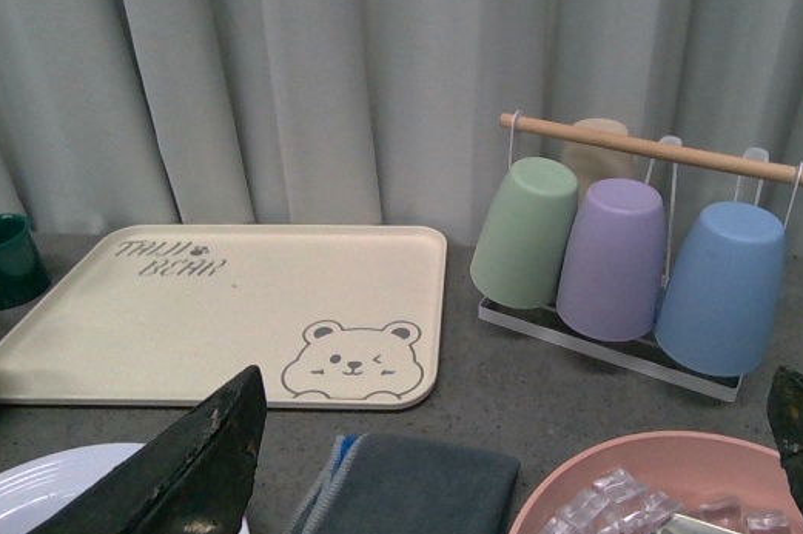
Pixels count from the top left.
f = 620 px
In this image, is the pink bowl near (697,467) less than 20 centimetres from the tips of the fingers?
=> No.
